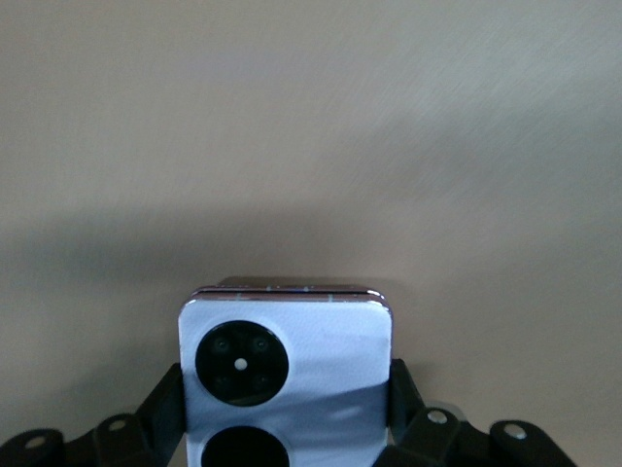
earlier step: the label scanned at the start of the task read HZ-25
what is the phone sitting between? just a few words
the two gripper fingers
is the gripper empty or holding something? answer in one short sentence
it's holding a phone.
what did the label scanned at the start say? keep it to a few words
it said HZ-25
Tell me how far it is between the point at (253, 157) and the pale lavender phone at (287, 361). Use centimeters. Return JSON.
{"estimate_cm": 7.4}
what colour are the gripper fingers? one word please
black
